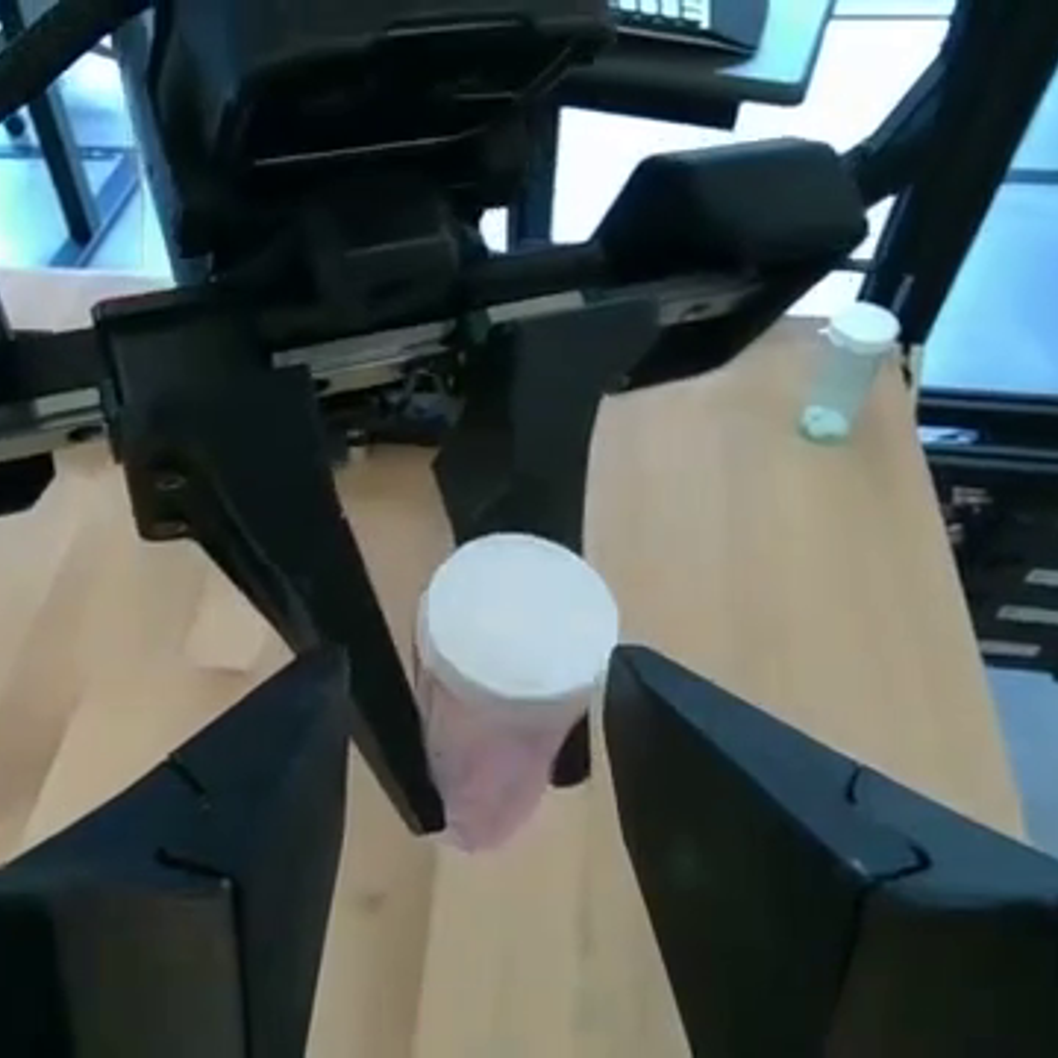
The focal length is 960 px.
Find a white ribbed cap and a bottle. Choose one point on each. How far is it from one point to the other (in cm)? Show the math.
White ribbed cap: pixel (515, 633), depth ~ 12.9 cm
Bottle: pixel (862, 333), depth ~ 39.6 cm
Difference across the image ~ 20.5 cm
Depth difference = 39.6 - 12.9 = 26.7 cm
Straight-line distance = sqrt(difference across the image**2 + depth difference**2) = sqrt(20.5**2 + 26.7**2) = 33.7 cm
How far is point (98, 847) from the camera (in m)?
0.063
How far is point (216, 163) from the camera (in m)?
0.147
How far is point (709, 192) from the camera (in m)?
0.172
